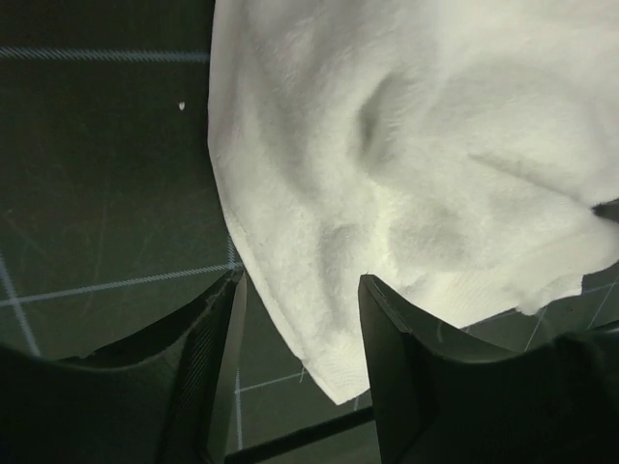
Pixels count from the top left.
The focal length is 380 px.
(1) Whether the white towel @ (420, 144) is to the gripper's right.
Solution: Yes.
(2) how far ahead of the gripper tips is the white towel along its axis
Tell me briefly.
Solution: The white towel: 70 millimeters.
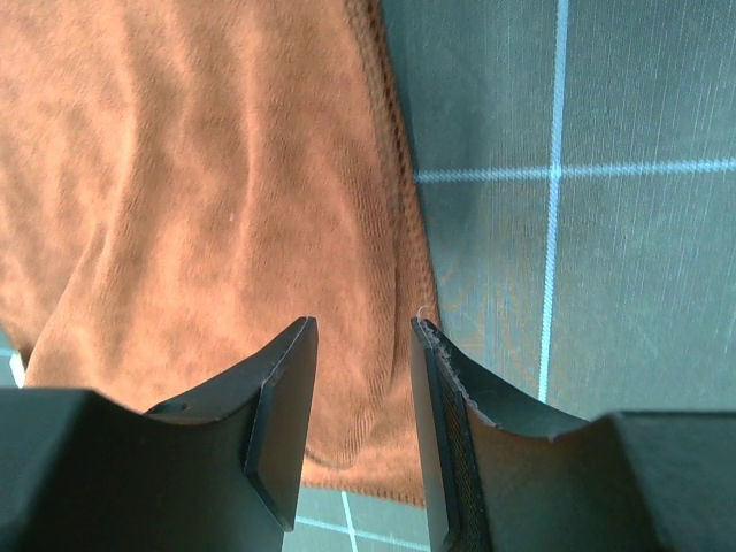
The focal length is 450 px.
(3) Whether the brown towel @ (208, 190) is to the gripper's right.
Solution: No.
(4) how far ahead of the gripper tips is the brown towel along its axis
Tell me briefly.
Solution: The brown towel: 71 millimeters.
